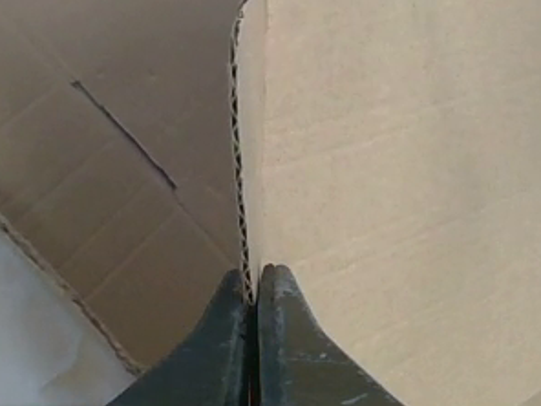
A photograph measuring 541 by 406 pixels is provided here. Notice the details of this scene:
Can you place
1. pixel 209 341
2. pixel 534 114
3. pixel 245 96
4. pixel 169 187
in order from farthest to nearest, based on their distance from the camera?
pixel 169 187, pixel 534 114, pixel 245 96, pixel 209 341

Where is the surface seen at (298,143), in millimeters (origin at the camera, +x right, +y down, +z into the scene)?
(6, -13, 173)

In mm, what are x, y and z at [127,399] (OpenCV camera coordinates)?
(-16, 22, 87)

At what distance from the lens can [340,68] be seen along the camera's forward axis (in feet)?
0.573

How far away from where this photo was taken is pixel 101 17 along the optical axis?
0.331 m

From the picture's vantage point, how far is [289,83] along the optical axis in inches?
6.55

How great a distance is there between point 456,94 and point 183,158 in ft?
0.502

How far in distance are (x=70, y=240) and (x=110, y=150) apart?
1.62 inches

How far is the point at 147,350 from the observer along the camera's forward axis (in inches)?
11.80

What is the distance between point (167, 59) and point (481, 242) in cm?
17.0

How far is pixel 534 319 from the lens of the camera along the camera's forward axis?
257mm

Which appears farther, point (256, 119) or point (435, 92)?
point (435, 92)

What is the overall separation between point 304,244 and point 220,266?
0.476ft

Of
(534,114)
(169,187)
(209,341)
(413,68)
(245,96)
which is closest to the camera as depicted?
(209,341)

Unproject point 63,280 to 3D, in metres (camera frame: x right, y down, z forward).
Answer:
(-0.077, 0.029, 0.292)

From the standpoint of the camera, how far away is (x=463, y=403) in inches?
9.66

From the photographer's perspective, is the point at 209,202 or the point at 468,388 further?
the point at 209,202

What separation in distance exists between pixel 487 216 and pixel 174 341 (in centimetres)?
13.6

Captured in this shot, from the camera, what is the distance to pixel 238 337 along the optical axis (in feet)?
0.350

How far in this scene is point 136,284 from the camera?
0.306 metres

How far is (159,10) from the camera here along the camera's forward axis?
0.345m

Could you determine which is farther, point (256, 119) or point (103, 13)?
point (103, 13)

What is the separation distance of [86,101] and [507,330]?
0.182 m
